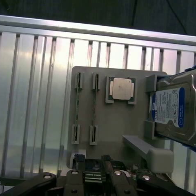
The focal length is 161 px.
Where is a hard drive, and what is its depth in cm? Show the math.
Location: (177, 108)
Edge pixels: (181, 73), (182, 143)
Apparent span = sqrt((182 - 181)**2 + (143 - 73)**2) = 70 px
True span ~ 10.1 cm
Depth = focal length * true span / apparent span = 161 * 10.1 / 70 = 23.2 cm
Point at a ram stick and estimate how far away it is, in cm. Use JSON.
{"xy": [94, 106], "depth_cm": 33.7}
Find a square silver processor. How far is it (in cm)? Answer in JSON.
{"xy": [121, 89], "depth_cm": 32.8}
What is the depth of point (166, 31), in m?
1.252
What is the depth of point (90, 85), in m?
0.340
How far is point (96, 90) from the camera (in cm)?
32.8
